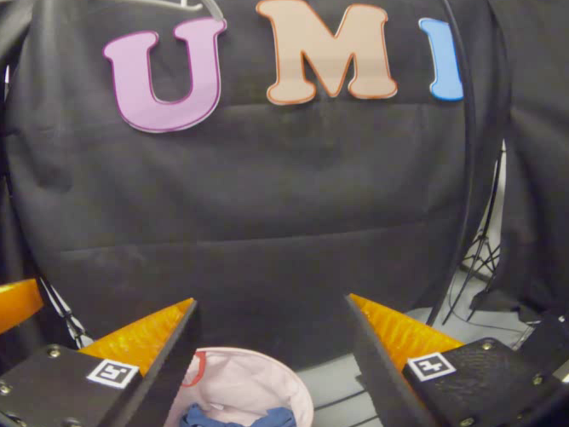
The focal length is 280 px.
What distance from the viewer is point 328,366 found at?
3.383 feet

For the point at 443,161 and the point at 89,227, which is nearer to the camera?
the point at 89,227

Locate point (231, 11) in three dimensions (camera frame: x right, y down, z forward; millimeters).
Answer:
(-117, -535, 460)

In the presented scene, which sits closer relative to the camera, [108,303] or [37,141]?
[37,141]

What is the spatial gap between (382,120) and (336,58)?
216mm

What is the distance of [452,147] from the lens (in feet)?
2.321

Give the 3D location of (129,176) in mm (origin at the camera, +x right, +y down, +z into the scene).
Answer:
(-364, -92, 559)

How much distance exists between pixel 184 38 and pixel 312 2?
0.341 meters

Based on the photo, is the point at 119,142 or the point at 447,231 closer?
the point at 119,142

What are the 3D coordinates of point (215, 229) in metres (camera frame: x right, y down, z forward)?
(-0.163, 0.046, 0.633)

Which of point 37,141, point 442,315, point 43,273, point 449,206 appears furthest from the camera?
point 442,315

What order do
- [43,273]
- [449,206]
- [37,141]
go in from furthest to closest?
1. [449,206]
2. [43,273]
3. [37,141]

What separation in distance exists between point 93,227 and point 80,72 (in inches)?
18.40

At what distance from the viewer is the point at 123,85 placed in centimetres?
49.4

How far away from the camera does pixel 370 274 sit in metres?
0.781

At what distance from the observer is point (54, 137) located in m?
0.478

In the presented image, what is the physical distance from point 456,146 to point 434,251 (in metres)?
0.400

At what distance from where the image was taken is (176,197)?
594 millimetres

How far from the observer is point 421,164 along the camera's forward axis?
697 millimetres

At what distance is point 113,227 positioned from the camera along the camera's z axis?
0.585 meters

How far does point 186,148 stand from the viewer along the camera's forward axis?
56.9 cm

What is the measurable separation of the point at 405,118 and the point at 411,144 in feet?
0.269

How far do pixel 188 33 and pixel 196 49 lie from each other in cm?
5.5
